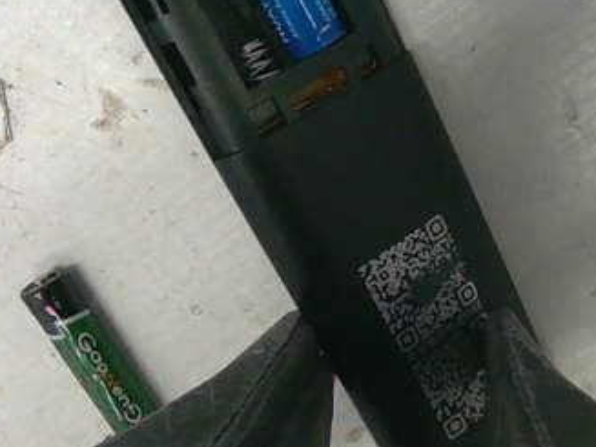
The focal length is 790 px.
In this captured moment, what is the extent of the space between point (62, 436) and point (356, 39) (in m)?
0.125

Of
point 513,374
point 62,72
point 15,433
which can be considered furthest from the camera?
point 15,433

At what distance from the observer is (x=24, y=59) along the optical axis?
160 mm

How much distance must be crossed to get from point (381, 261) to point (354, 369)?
0.79 inches

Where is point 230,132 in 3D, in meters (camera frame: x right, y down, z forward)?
(-0.010, -0.014, 0.130)

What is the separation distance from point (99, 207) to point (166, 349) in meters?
0.035

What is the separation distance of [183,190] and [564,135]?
7.6 cm

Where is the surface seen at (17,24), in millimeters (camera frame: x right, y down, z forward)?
(-51, -37, 157)

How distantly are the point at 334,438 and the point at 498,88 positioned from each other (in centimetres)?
9.0

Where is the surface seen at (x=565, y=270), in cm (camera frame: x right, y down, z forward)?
(5.4, 1.0, 15.4)

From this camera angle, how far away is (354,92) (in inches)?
5.12

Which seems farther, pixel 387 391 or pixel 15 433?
pixel 15 433

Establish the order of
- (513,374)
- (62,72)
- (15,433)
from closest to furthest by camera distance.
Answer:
(513,374) → (62,72) → (15,433)

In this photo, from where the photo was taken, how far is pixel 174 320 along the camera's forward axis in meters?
0.178

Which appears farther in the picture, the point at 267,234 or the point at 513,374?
the point at 267,234

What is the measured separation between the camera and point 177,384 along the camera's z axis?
185mm

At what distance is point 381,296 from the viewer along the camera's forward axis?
13.8cm

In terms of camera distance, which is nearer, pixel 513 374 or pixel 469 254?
pixel 513 374

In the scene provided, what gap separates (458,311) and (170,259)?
0.210 feet

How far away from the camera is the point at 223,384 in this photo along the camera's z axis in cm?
10.6

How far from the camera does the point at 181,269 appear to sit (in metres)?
0.172

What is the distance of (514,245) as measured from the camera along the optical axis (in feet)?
0.507

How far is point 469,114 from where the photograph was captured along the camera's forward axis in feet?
0.477
